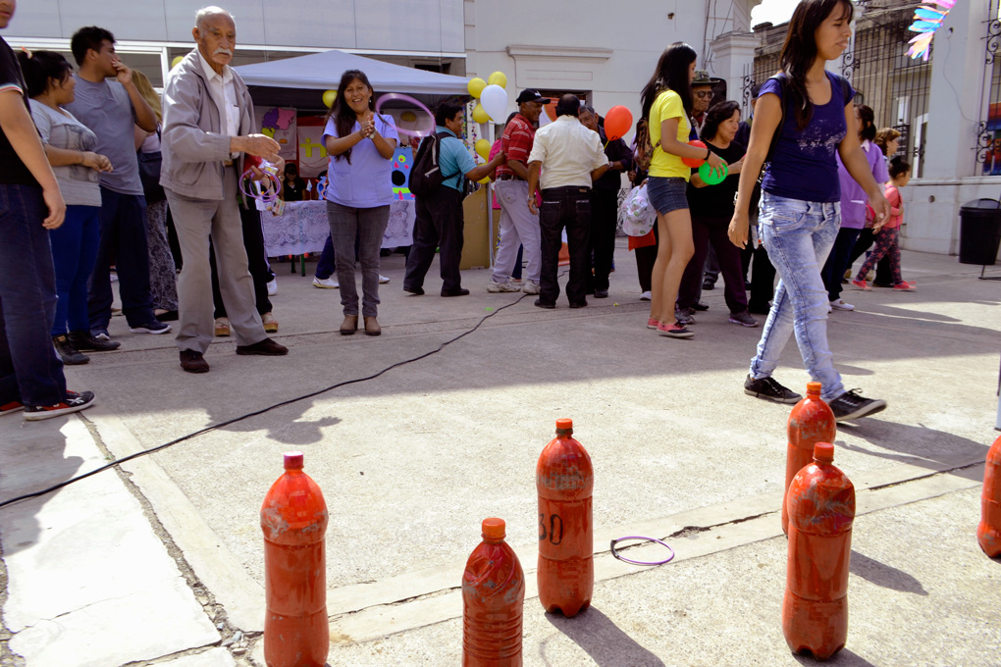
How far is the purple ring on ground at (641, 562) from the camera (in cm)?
258.4
